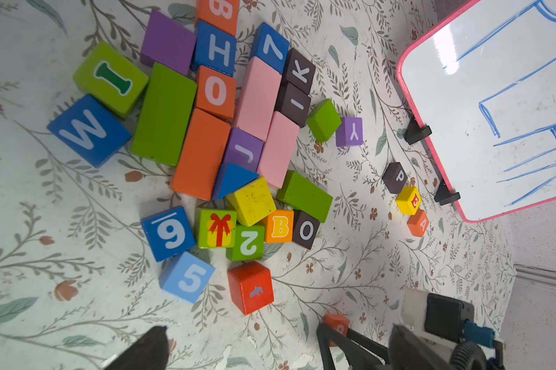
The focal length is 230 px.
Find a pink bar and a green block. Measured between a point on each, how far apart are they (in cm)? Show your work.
Pink bar: at (257, 99), depth ≈ 20.0 cm
Green block: at (107, 77), depth ≈ 13.9 cm
Difference across the image ≈ 8.4 cm
Depth difference = 20.0 - 13.9 = 6.1 cm
Distance = sqrt(difference across the image^2 + depth difference^2) = sqrt(8.4^2 + 6.1^2) = 10.4 cm
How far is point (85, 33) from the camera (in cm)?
14.6
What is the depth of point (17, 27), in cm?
13.0
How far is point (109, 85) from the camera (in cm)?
14.0
